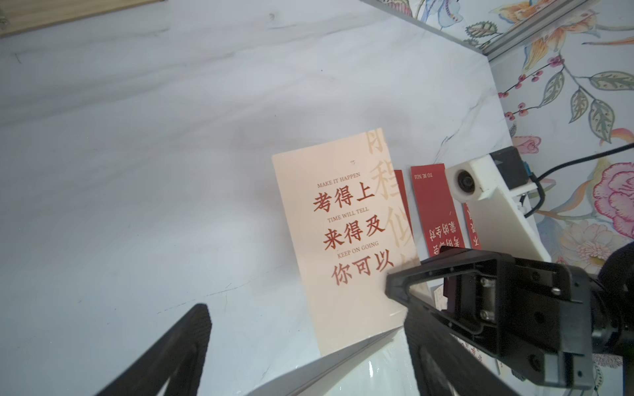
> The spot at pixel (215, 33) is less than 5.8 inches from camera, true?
Nope.
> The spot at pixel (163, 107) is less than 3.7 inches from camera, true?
Nope.
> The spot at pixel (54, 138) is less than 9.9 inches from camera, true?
Yep.
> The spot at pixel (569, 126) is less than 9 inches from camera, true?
Nope.
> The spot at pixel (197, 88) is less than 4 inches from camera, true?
Nope.
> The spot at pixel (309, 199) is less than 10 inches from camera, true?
Yep.
